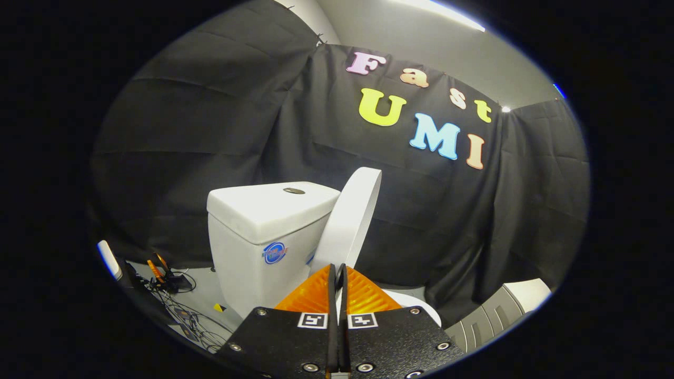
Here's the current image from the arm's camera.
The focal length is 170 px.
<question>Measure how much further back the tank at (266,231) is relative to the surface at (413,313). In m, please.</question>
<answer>0.138 metres</answer>
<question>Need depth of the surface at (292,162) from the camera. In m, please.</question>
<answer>1.048 metres</answer>
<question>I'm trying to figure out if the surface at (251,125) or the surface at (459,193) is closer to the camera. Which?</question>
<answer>The surface at (251,125)</answer>
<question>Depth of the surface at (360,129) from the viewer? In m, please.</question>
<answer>1.077 metres</answer>
